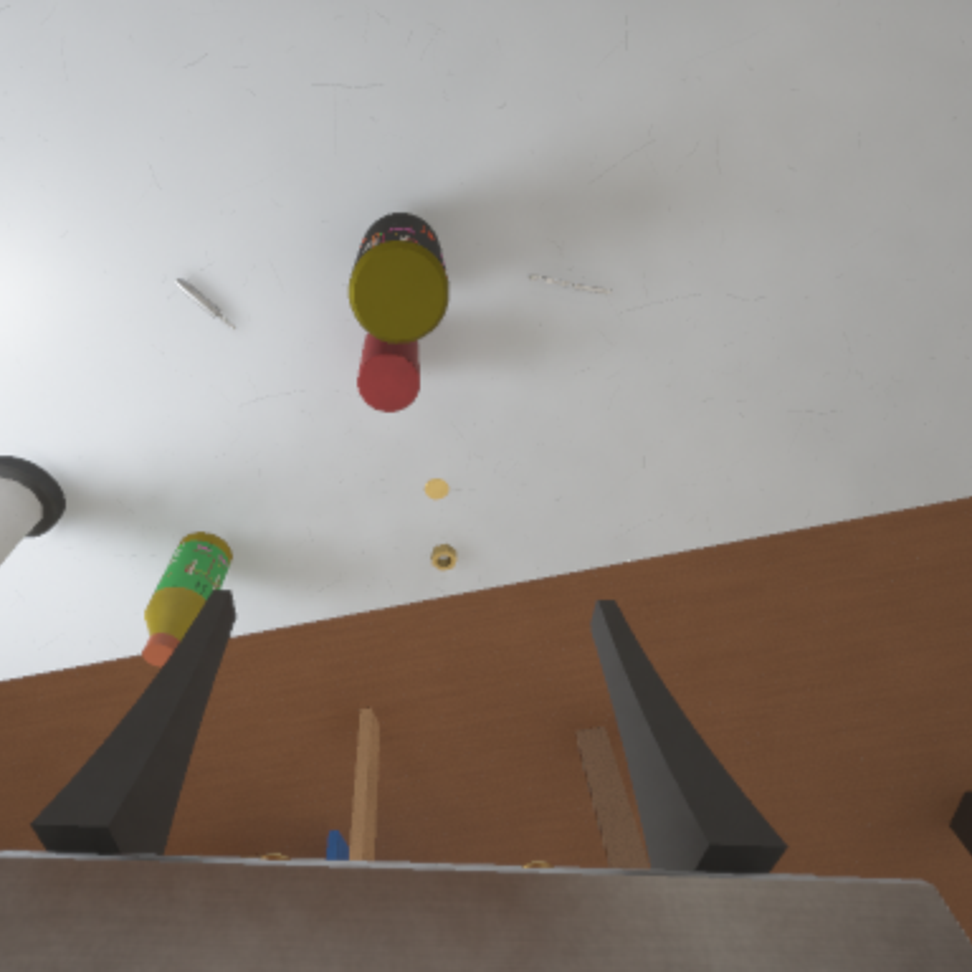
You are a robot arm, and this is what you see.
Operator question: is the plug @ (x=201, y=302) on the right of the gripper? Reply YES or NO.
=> NO
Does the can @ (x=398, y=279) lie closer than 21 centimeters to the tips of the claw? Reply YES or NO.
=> NO
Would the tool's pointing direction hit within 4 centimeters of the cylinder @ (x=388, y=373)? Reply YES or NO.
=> NO
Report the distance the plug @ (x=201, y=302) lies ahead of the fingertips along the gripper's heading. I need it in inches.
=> 15.5 inches
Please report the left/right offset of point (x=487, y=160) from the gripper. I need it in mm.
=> 48 millimeters to the right
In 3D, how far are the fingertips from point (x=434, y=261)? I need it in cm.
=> 28.8 centimeters
